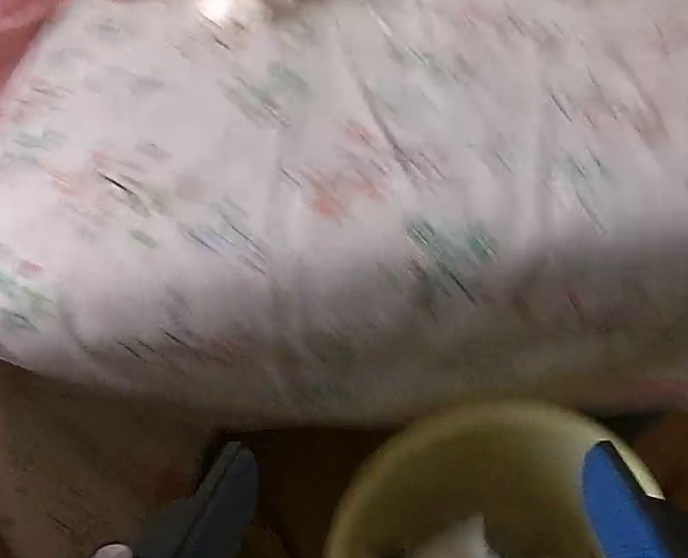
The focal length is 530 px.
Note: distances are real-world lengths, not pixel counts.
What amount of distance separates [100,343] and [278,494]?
0.341 m

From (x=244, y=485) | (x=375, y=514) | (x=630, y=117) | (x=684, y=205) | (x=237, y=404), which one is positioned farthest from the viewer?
(x=375, y=514)

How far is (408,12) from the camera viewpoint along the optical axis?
0.905ft

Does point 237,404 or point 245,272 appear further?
point 237,404

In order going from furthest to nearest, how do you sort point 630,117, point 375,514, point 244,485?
point 375,514, point 630,117, point 244,485

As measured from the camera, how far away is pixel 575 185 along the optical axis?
0.187 m

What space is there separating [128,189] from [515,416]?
0.268 m

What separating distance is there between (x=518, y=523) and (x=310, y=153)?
415 millimetres

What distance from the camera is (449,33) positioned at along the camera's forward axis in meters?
0.259

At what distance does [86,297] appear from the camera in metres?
0.192

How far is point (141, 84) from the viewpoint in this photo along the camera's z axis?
255mm

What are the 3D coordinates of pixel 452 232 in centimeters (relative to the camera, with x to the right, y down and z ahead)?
(3.8, -1.7, 18.5)

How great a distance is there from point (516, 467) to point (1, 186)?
40.7 centimetres

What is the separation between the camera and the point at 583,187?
0.610ft

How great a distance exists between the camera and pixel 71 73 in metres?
0.274

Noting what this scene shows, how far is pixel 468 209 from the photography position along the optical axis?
186mm

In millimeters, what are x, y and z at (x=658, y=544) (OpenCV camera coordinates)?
(52, 45, 70)

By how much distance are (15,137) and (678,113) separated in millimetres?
341

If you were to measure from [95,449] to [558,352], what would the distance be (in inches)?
10.44

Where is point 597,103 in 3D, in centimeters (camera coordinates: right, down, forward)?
(11.5, -8.4, 21.7)

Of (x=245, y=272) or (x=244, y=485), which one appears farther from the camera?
(x=245, y=272)

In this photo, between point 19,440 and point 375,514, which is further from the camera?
point 375,514

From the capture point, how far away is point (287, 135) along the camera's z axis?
0.216 m
